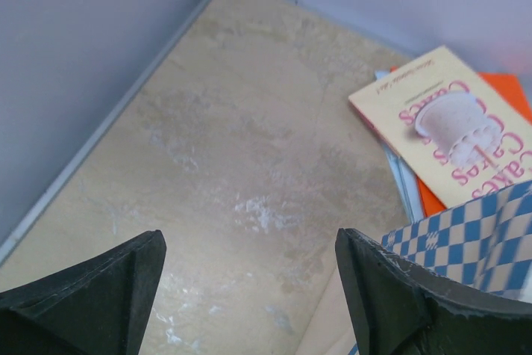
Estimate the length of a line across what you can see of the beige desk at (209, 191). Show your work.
Physical size ≈ 32.4 cm
Opposite edges: (119, 118), (325, 284)
Size in pixels = √((325 − 119)² + (284 − 118)²) = 265 px
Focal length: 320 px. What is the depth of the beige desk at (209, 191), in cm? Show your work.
Distance from the camera = focal length × physical size ÷ size in pixels = 320 × 32.4 ÷ 265 = 39.1 cm
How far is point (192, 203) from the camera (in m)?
0.378
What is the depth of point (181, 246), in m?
0.359
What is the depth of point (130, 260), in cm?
11.1
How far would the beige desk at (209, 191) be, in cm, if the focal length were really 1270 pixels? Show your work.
Distance from the camera = focal length × physical size ÷ size in pixels = 1270 × 32.4 ÷ 265 = 155.3 cm
